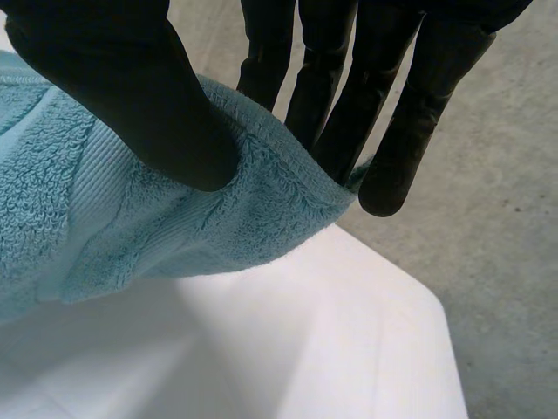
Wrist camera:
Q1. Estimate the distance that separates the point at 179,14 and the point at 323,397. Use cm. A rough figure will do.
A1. 71

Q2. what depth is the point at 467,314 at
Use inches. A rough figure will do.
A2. 26

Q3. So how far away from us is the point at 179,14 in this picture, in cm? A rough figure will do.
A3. 68

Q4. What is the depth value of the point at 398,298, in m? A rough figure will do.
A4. 0.56

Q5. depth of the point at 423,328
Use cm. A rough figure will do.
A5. 52

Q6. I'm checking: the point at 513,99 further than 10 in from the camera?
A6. yes

